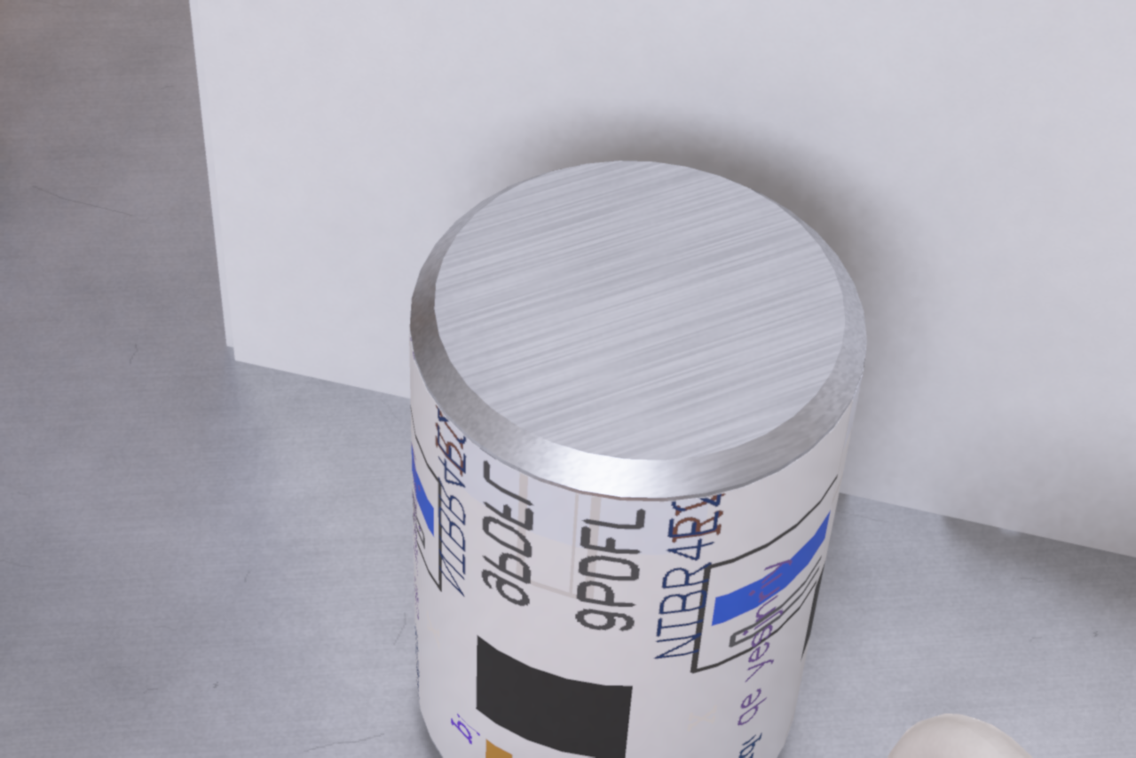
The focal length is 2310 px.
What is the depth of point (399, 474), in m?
0.486
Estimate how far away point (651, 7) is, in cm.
40.5
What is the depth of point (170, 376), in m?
0.502
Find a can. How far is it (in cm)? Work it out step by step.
Position in the image: (625, 464)
Edges: (412, 459), (845, 459)
Span in pixels = 845 − 412 = 433 px
Real span ≈ 7.1 cm
Depth = focal length × real span ÷ span in pixels = 2310 × 7.1 ÷ 433 = 37.9 cm
